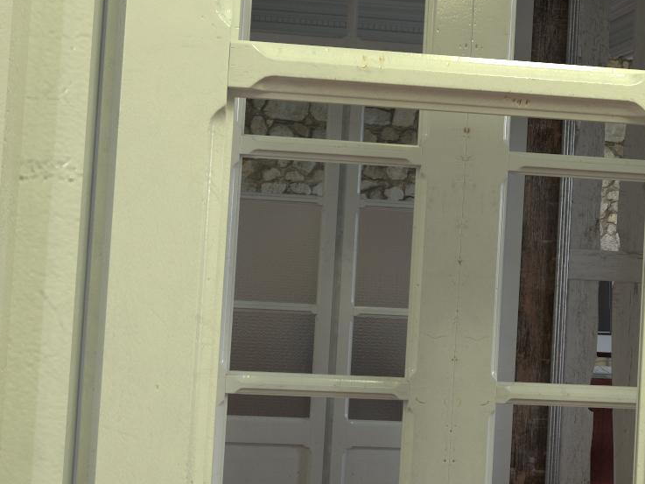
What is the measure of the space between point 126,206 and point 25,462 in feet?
0.64

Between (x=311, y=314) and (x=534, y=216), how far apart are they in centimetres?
95

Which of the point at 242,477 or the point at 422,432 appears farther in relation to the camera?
the point at 242,477

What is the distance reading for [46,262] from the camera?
1.83ft

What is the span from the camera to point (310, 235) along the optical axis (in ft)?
9.71

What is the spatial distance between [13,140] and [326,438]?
2625 millimetres

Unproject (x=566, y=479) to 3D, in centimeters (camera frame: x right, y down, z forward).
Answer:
(95, 92, 310)

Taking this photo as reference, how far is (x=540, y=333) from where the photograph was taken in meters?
3.06

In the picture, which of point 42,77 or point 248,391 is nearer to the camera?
point 42,77

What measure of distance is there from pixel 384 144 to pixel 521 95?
87 centimetres

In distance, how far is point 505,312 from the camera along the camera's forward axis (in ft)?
9.97

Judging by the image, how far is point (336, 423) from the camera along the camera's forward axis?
2.99 m

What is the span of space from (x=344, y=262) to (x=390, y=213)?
0.26 metres

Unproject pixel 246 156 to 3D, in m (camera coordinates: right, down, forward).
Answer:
(-0.14, -0.16, 1.43)

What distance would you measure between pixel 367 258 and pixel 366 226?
0.41ft

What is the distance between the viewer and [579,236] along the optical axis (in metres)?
3.06

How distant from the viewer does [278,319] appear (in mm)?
2969

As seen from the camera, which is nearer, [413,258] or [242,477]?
[413,258]

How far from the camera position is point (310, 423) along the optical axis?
2.99 metres

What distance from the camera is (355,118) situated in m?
2.94

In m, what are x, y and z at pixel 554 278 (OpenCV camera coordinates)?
(0.91, 0.14, 3.05)

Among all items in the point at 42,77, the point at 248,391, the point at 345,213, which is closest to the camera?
the point at 42,77

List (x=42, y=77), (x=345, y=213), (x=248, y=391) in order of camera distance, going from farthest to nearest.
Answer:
(x=345, y=213) > (x=248, y=391) > (x=42, y=77)
